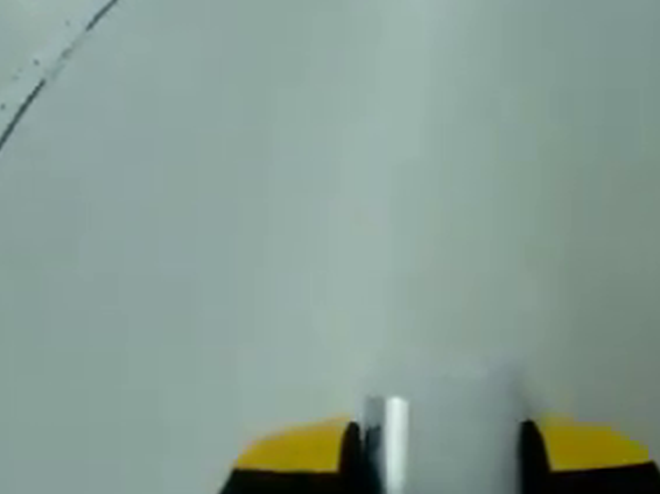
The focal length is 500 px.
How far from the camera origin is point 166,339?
16.6 cm

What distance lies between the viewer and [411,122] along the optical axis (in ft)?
0.615

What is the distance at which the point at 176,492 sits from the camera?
138 millimetres

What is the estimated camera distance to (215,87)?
0.229 metres

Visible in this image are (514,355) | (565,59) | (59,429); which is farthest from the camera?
(565,59)

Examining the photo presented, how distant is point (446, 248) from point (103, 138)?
182mm

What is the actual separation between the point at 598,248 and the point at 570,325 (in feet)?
0.096

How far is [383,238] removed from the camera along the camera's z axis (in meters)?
0.165

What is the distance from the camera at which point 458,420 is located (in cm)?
9.3

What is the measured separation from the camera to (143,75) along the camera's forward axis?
251 mm

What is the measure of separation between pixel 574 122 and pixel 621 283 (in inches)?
2.77

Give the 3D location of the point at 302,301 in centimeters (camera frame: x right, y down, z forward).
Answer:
(-0.9, 1.8, 16.1)

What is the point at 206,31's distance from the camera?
0.259m

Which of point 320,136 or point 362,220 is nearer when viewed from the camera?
point 362,220

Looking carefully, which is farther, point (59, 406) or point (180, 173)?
point (180, 173)

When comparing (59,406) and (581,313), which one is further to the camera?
(59,406)

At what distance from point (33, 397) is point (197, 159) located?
12.4 cm

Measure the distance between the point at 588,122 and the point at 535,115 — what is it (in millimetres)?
22

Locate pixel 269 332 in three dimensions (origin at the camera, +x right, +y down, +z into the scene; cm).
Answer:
(-2.0, 2.8, 15.8)

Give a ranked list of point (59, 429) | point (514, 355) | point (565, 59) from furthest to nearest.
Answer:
point (565, 59), point (59, 429), point (514, 355)

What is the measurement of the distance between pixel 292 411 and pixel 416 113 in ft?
0.401

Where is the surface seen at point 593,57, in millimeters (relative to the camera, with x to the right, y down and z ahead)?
(116, -85, 185)

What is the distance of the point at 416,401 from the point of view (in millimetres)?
97
